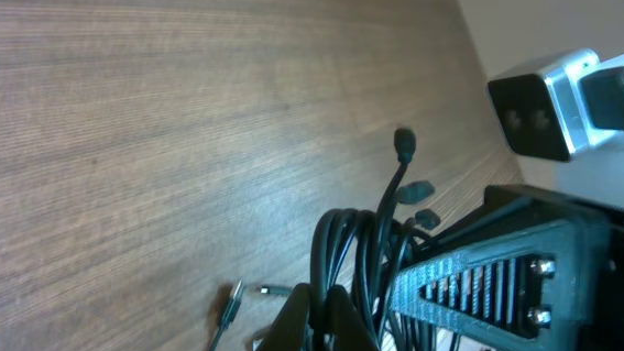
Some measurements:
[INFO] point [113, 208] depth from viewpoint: 235 millimetres
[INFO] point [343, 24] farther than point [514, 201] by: 290 millimetres
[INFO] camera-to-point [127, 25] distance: 270 millimetres
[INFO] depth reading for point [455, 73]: 641 millimetres
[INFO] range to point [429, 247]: 156 millimetres
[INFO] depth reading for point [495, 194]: 179 millimetres
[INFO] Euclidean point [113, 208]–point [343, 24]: 348 millimetres
